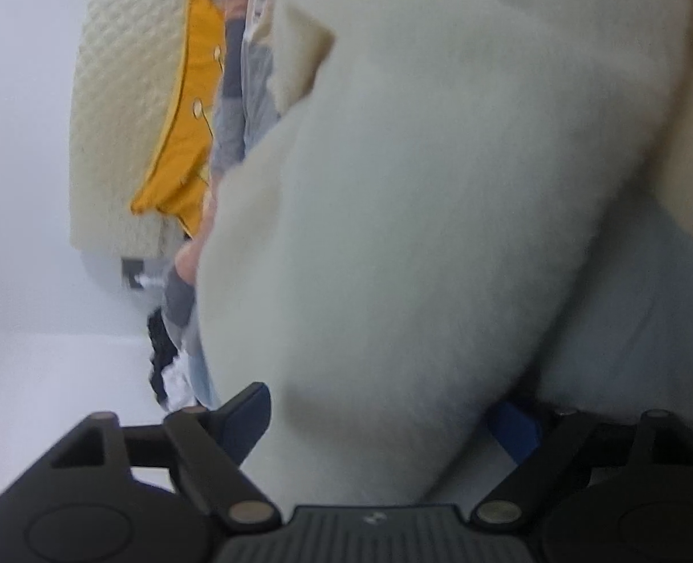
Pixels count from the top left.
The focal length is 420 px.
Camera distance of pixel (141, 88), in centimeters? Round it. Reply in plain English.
Pixel (141, 88) has a depth from the camera of 103 centimeters.

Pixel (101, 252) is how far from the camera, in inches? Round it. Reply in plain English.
The estimated depth of pixel (101, 252) from the camera is 53 inches.

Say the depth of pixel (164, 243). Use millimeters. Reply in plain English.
From the lens, pixel (164, 243) is about 1348 millimeters away.

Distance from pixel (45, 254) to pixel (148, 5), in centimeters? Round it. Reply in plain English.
A straight line from pixel (148, 5) to pixel (45, 254) would be 102 centimeters long.

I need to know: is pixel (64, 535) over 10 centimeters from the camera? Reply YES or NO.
NO

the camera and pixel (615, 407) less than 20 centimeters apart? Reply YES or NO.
YES

